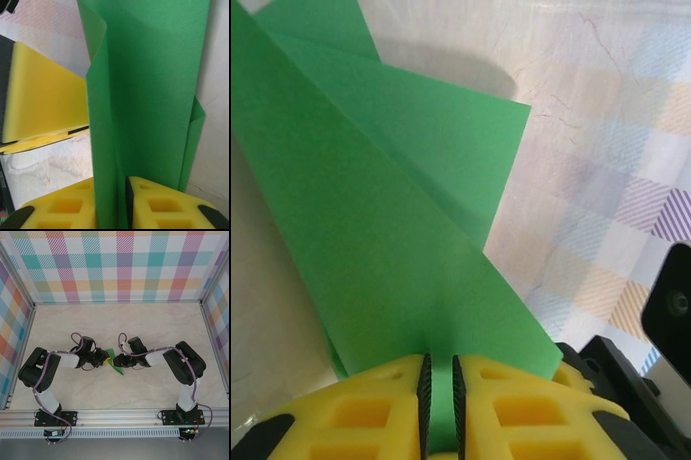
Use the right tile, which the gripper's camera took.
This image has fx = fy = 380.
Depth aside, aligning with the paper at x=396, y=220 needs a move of 9 millimeters to the left and 41 millimeters up.
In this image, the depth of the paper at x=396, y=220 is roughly 75 millimeters.
